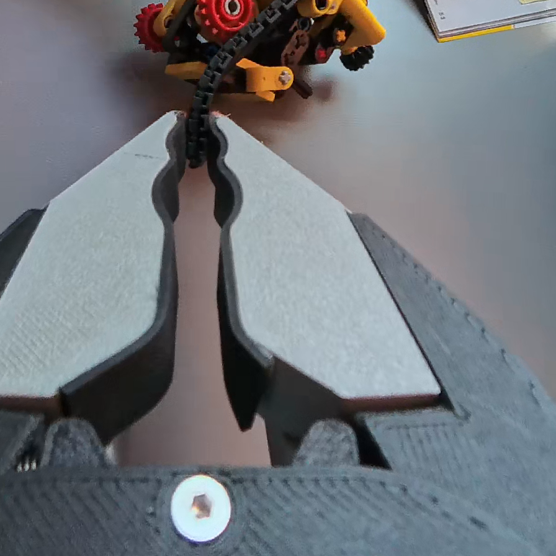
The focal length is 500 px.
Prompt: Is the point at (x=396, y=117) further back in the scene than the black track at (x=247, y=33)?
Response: Yes

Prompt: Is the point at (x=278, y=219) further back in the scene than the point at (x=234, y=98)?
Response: No

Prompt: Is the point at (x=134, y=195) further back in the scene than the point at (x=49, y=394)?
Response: Yes

